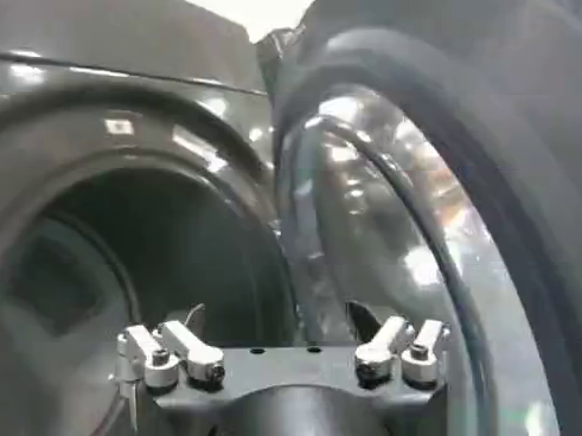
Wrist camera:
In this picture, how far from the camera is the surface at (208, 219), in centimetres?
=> 57.3cm
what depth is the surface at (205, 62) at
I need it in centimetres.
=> 60.0cm
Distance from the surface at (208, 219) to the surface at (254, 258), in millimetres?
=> 105mm
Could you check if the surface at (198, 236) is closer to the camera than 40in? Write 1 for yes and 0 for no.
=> 1
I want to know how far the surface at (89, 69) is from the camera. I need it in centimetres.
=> 43.9cm
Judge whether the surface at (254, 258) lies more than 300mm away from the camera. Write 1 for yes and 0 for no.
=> 1
